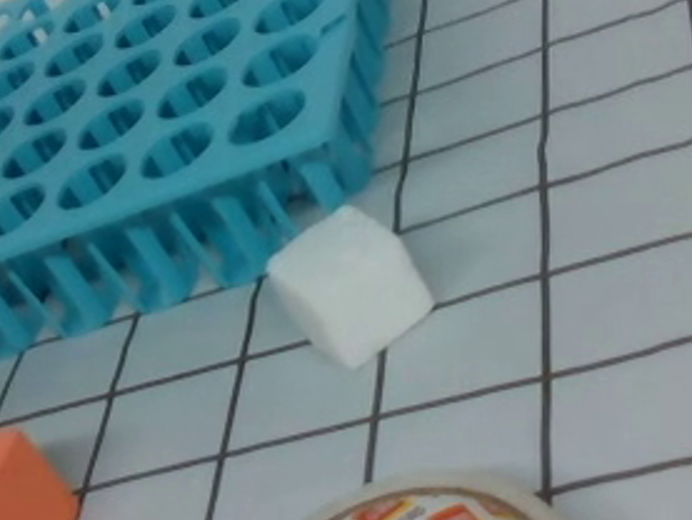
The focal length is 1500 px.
[request] Can you tell if the point at column 505, row 453 is closer to the camera than the point at column 468, row 218?
A) Yes
B) No
[reply] A
[request] Is the distance from the camera to the point at column 688, row 258 smaller than the distance from the camera to the point at column 528, row 506?
A) Yes
B) No
[reply] B
[request] Range to the point at column 680, row 198?
A) 184 centimetres
B) 43 centimetres
C) 113 centimetres
D) 69 centimetres
[reply] B
[request] How far does the camera sit from the point at column 585, row 41?
A) 84 centimetres
B) 50 centimetres
[reply] B
[request] Report the depth value at the point at column 448, row 103.
A) 103 centimetres
B) 51 centimetres
C) 25 centimetres
D) 13 centimetres
[reply] B
